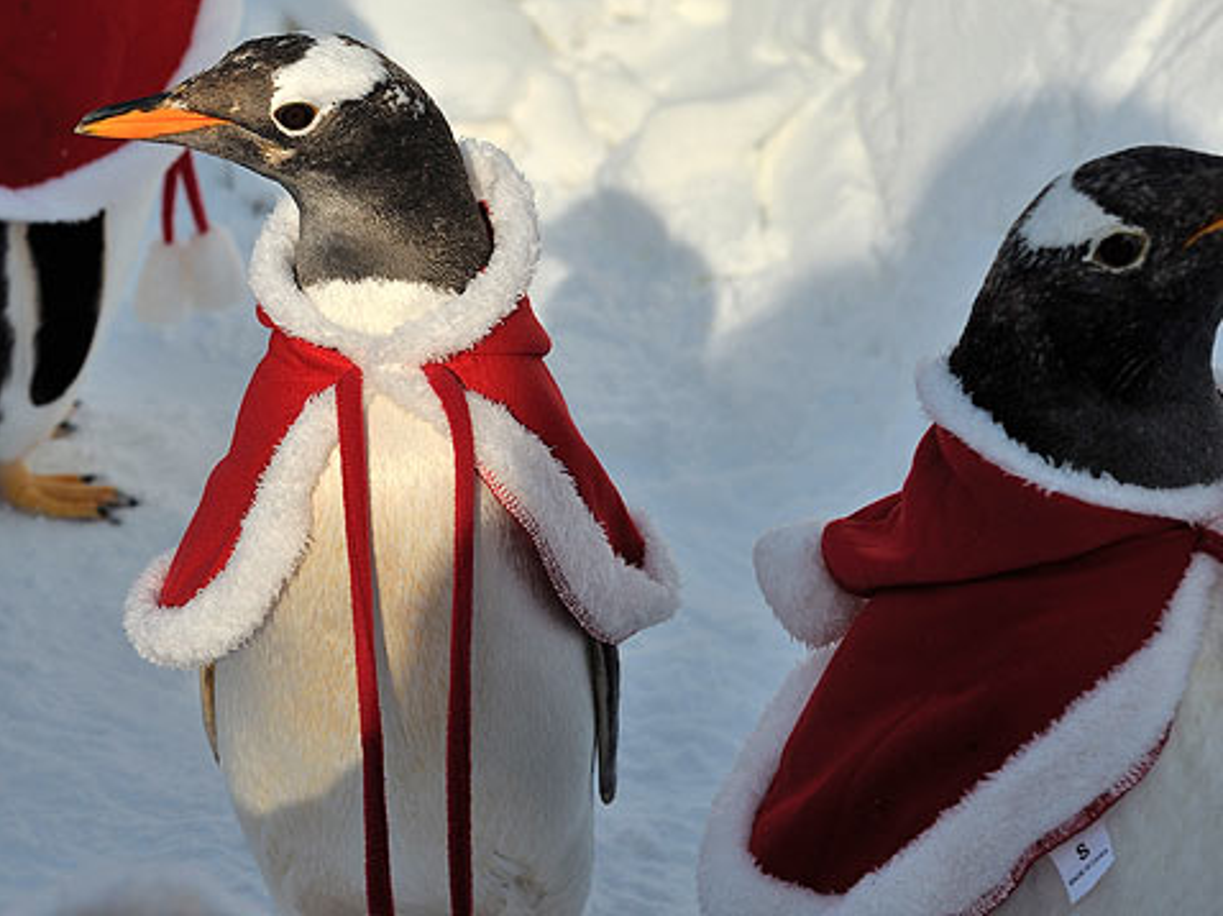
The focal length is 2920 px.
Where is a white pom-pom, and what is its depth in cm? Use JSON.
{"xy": [802, 584], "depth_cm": 122.4}
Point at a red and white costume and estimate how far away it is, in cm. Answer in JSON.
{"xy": [19, 24], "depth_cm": 170.5}
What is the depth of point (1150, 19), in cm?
175.1
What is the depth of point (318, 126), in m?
1.213
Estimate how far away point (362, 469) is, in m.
1.205
